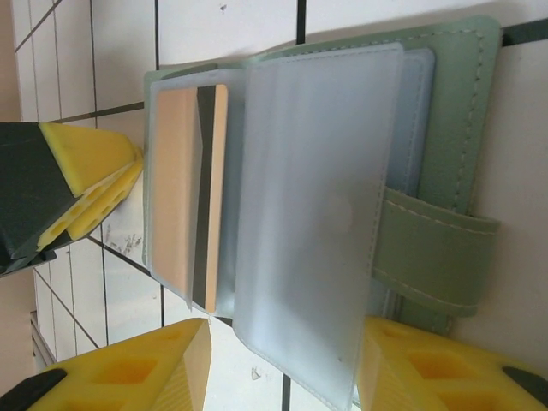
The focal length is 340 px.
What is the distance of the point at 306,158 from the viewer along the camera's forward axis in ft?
0.315

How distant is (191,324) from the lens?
8.4 cm

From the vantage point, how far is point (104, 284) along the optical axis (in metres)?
0.273

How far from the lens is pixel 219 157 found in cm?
12.4

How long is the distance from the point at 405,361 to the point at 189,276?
3.85 inches

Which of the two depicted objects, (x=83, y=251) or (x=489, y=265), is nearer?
(x=489, y=265)

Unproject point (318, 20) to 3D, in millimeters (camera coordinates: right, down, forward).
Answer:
(14, -58, 103)

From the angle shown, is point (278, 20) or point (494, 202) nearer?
point (494, 202)

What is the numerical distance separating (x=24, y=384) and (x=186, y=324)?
1.31 inches

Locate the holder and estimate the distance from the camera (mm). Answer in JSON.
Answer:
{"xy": [449, 128], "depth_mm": 76}

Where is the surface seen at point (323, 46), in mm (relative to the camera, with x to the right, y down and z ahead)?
(14, -46, 96)

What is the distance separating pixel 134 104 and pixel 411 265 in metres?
0.186

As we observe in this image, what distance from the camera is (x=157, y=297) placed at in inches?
7.95

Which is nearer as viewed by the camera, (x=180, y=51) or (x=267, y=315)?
(x=267, y=315)

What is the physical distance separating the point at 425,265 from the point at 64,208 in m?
0.144

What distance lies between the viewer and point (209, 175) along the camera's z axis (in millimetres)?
128

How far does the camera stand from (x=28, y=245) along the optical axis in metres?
0.145

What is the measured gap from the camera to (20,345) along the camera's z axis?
0.555m
